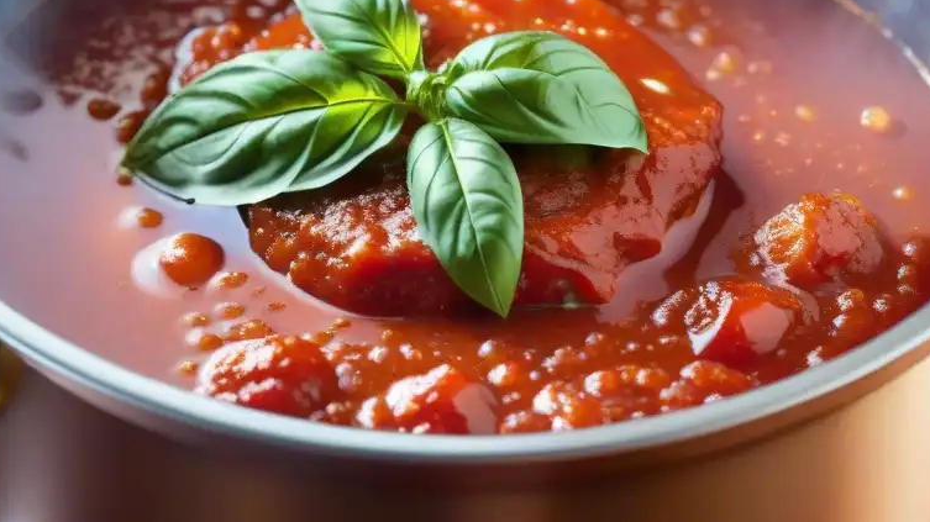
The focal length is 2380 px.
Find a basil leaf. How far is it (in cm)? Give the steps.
Position in the image: (263, 128)
Opposite edges: (122, 159), (398, 99)
Size in the image = sqrt((398 - 122)**2 + (159 - 99)**2) = 282 px
Actual size ~ 5.6 cm
Depth = focal length * actual size / size in the image = 2380 * 5.6 / 282 = 47.3 cm
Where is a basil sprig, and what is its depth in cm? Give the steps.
Position in the image: (372, 105)
Opposite edges: (172, 98), (646, 140)
Size in the image = sqrt((646 - 172)**2 + (140 - 98)**2) = 476 px
Actual size ~ 9.3 cm
Depth = focal length * actual size / size in the image = 2380 * 9.3 / 476 = 46.5 cm
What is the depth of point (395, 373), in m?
0.45
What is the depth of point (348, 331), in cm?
46.4
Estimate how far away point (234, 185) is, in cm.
46.9
